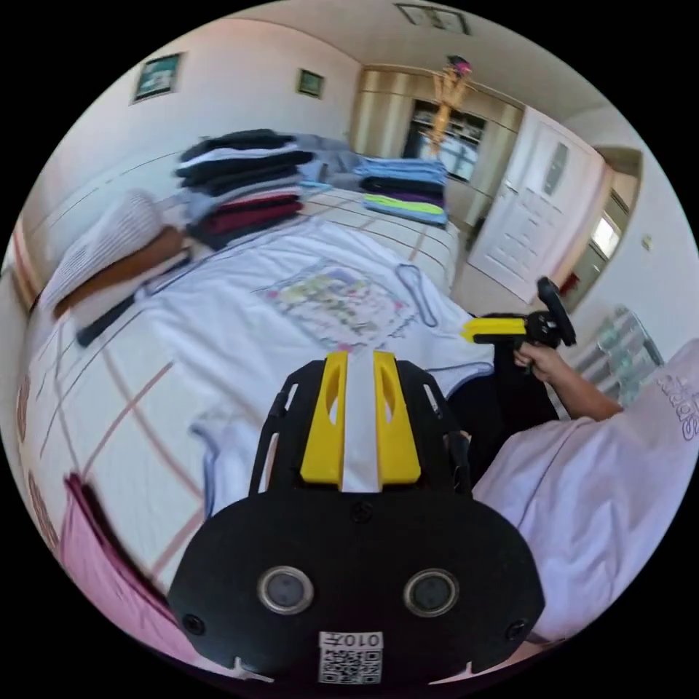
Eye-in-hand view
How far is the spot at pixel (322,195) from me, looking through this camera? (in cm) 105.2 centimeters
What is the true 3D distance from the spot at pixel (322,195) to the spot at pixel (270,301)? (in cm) 111.1 centimeters
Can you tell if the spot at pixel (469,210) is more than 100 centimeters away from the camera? Yes
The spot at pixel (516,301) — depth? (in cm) 231.5 centimeters
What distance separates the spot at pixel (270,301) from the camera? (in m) 0.410 meters
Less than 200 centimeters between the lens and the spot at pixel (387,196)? Yes
